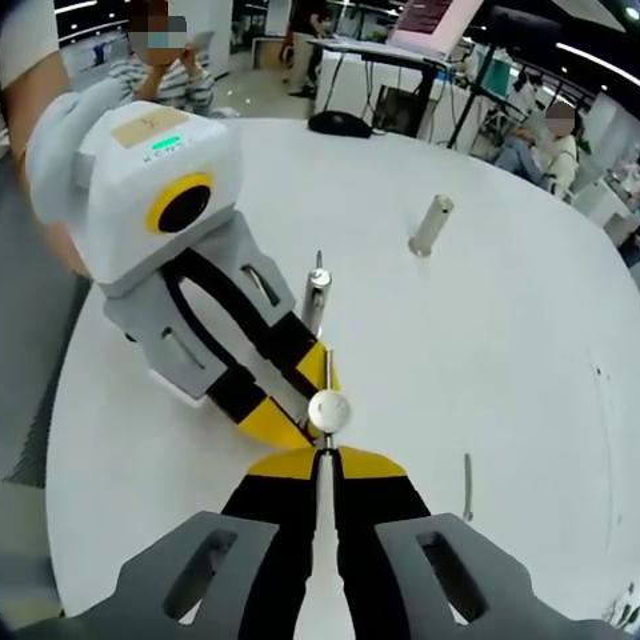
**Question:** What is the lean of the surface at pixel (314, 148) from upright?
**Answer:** About 90°

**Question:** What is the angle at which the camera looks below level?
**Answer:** About 58°

